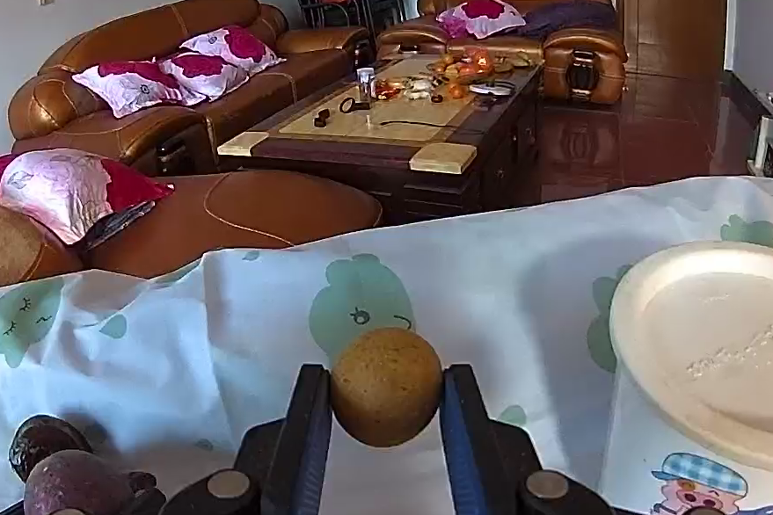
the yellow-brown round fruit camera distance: 10.9 cm
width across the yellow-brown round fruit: 2.6 cm
